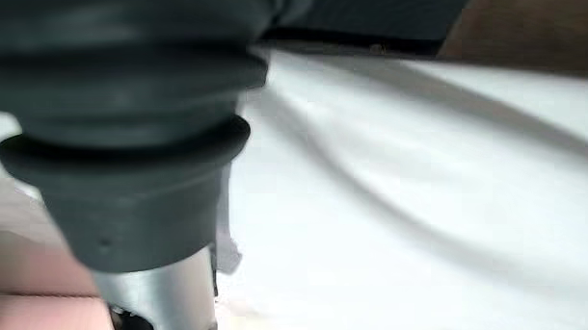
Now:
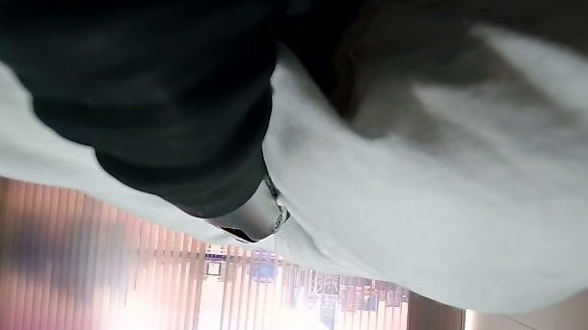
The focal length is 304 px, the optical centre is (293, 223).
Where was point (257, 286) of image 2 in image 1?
out of view
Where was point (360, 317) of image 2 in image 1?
out of view
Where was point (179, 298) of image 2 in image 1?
out of view
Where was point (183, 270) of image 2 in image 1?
out of view
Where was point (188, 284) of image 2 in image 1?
out of view
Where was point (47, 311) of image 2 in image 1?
out of view
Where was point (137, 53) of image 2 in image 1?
on the gripper
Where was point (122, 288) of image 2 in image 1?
out of view
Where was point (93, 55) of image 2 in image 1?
on the gripper
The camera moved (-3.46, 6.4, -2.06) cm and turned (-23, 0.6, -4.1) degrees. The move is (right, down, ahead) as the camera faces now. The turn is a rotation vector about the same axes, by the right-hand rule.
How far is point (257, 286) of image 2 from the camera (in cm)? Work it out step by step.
Same point in image 1: out of view, so can't triangulate
Depth ~ 178.7 cm
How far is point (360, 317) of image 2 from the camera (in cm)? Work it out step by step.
Same point in image 1: out of view, so can't triangulate
Depth ~ 179.2 cm
